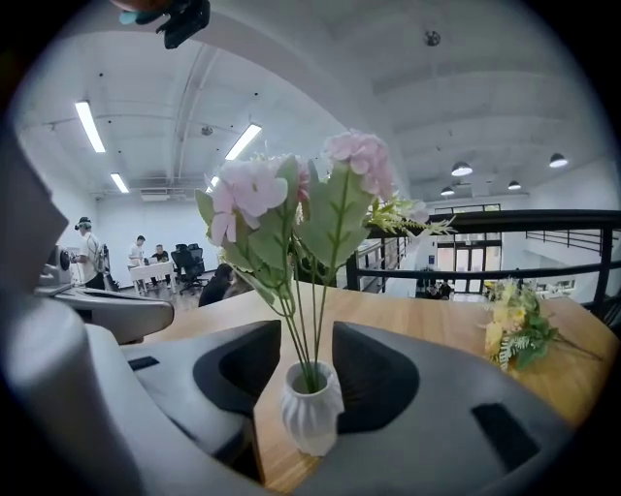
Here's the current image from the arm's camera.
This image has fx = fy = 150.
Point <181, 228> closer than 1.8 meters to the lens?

no

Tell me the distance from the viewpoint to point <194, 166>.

approximately 3.20 meters

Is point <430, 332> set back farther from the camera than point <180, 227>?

no

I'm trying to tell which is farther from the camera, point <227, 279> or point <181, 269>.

point <181, 269>

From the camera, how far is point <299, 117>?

approximately 2.40 meters

